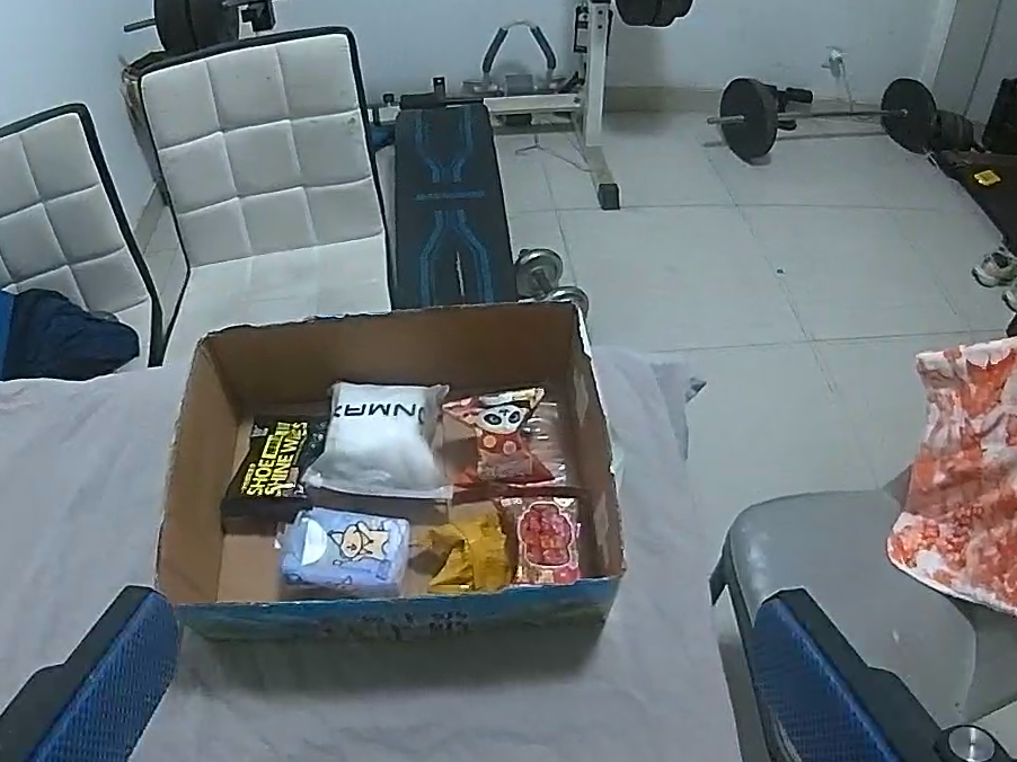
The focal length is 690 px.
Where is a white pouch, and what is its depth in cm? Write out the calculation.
Pixel: (380, 441)
Edge pixels: (376, 496), (382, 384)
Span in the image = sqrt((382 - 376)**2 + (496 - 384)**2) = 112 px
Actual span ~ 10.0 cm
Distance = focal length * actual span / span in the image = 690 * 10.0 / 112 = 61.6 cm
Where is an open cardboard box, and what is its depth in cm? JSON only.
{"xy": [191, 464], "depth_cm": 54.6}
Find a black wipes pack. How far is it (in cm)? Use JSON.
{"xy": [274, 469], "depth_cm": 60.0}
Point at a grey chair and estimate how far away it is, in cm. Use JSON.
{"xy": [831, 564], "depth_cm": 88.7}
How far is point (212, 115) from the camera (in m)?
1.115
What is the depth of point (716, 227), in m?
1.996
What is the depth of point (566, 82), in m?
2.250
